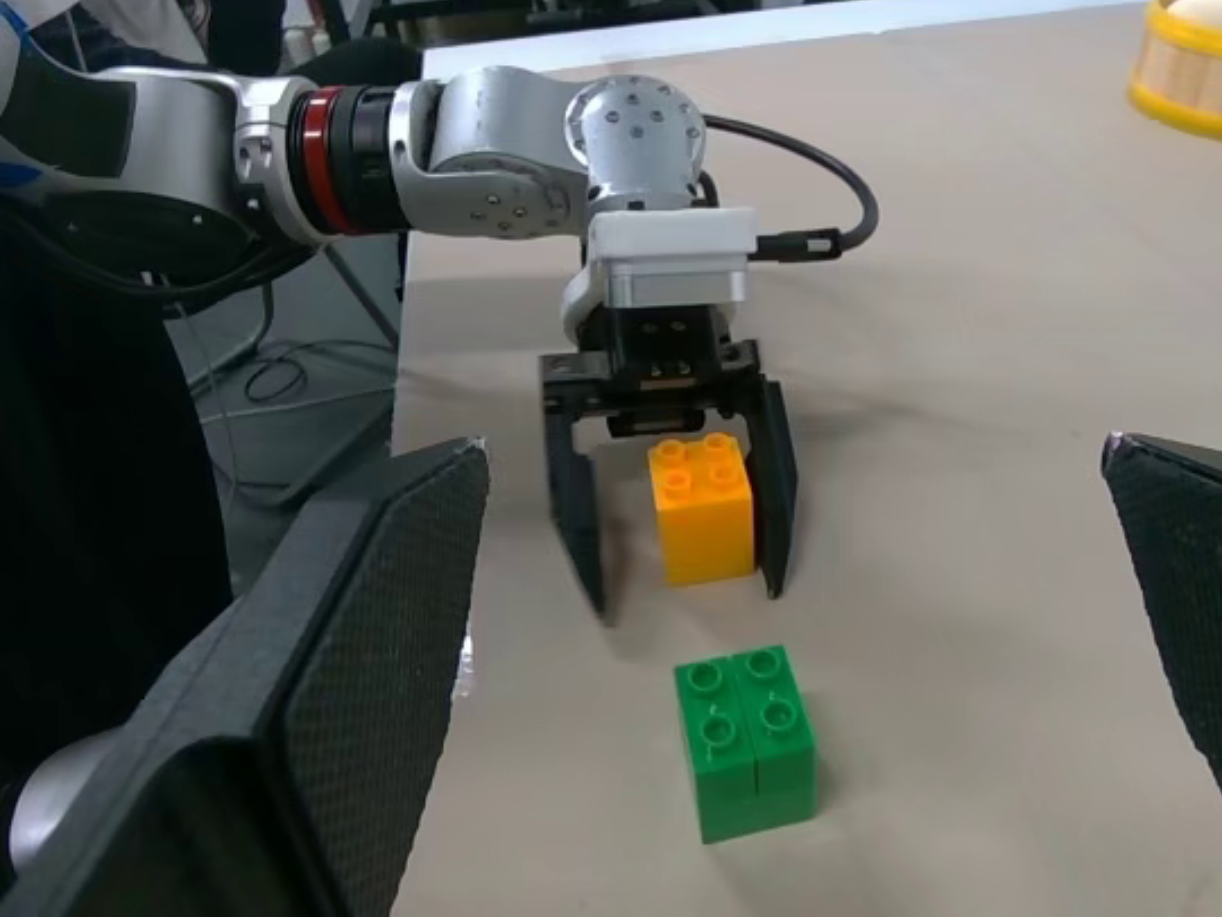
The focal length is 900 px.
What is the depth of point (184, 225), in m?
0.329
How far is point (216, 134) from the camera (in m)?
0.330
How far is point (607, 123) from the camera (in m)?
0.325
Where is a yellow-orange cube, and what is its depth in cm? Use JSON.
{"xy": [702, 485], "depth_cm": 28.2}
